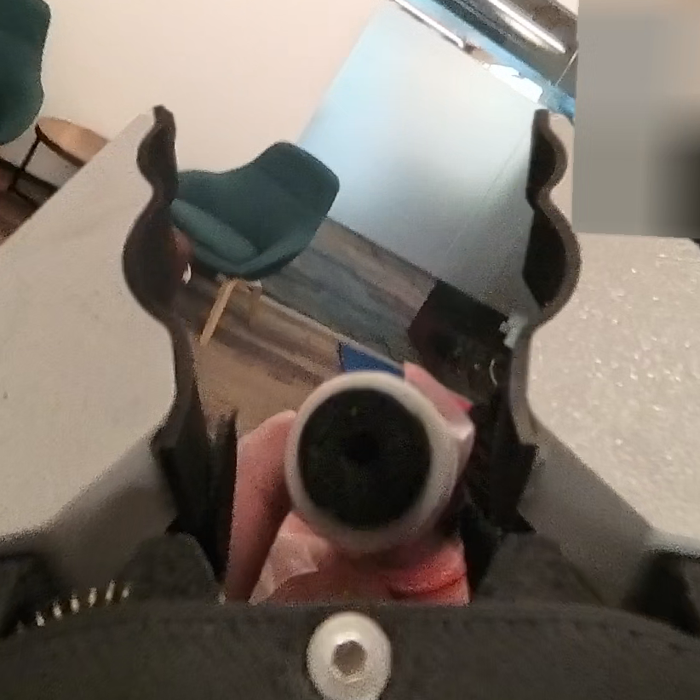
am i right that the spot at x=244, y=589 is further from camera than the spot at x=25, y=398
Yes

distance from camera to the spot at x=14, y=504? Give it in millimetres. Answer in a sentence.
The scene depth at the spot at x=14, y=504 is 69 millimeters.

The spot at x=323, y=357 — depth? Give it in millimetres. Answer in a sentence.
The estimated depth of the spot at x=323, y=357 from the camera is 3976 millimeters.

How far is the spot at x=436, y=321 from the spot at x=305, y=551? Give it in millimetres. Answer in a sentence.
Going straight from the spot at x=436, y=321 to the spot at x=305, y=551 covers 4851 millimeters.

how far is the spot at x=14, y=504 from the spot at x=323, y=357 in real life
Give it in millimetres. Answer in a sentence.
The spot at x=14, y=504 lies at a distance from the spot at x=323, y=357 of about 3909 millimeters.

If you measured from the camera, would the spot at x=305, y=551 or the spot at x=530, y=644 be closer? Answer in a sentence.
From the camera's viewpoint, the closer of the spot at x=305, y=551 and the spot at x=530, y=644 is the spot at x=530, y=644.

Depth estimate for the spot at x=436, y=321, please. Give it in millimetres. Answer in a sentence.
As far as I can tell, the spot at x=436, y=321 is 5034 millimeters from the camera.

